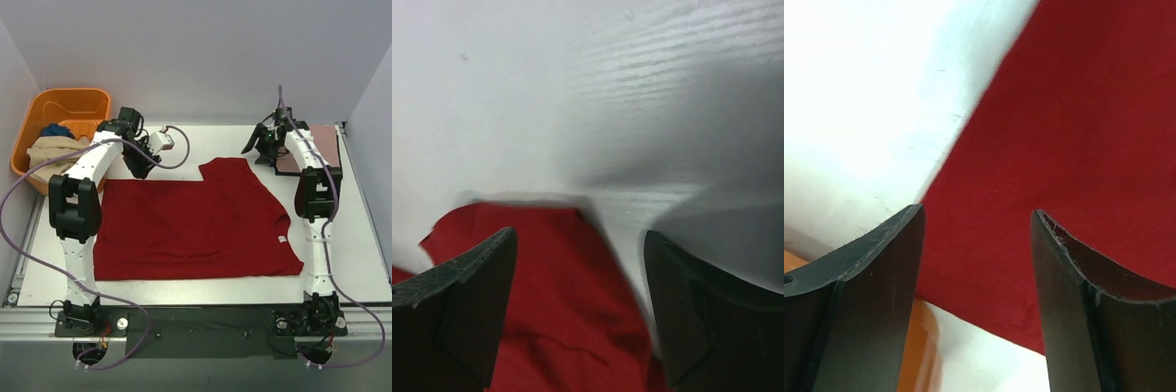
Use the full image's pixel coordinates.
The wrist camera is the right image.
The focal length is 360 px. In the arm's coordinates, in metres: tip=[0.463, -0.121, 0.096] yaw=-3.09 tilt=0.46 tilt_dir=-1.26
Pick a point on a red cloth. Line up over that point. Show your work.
Red cloth: pixel (1136, 107)
Where the gripper would land: (998, 146)
Gap right in the picture ≈ 0.077 m
Gap up in the picture ≈ 0.027 m
Picture right, in the arm's axes = (cos(yaw), sin(yaw)) = (cos(-3.09), sin(-3.09)) = (-0.999, -0.052)
Picture up, in the arm's axes = (-sin(yaw), cos(yaw)) = (0.052, -0.999)
Move = gap right × picture right + gap up × picture up = 0.077 × (-0.999, -0.052) + 0.027 × (0.052, -0.999) = (-0.076, -0.031) m
Goal = tip + move = (0.463, -0.121) + (-0.076, -0.031) = (0.387, -0.152) m
Length of the move = √((-0.076)² + (-0.031)²) = 0.082 m
Already lined up (within 0.02 m)? 0.082 ≥ 0.02, so no
